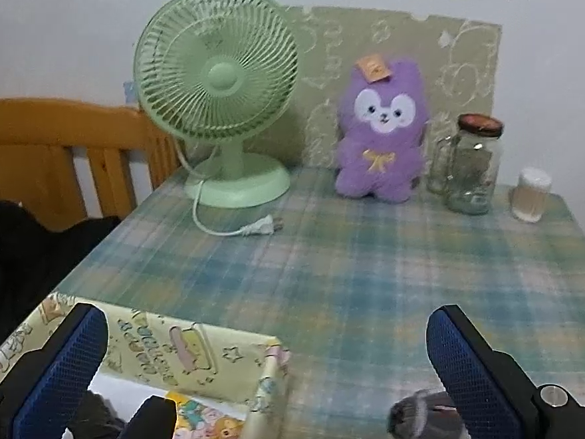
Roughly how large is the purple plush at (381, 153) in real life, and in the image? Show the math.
Actual size ≈ 18.1 cm
Opposite edges: (379, 198), (385, 79)
Size in the image = √((385 - 379)² + (198 - 79)²) = 119 px
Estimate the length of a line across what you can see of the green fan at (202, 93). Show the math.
Actual size ≈ 19.8 cm
Opposite edges: (137, 89), (288, 100)
Size in the image = √((288 - 137)² + (100 - 89)²) = 151 px
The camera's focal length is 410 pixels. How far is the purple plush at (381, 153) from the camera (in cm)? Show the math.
Depth = focal length × actual size / size in the image = 410 × 18.1 / 119 = 62.4 cm
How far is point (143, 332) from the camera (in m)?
0.28
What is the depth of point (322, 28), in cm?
62.1
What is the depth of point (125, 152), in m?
0.82
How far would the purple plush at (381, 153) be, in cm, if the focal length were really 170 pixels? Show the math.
Depth = focal length × actual size / size in the image = 170 × 18.1 / 119 = 25.9 cm
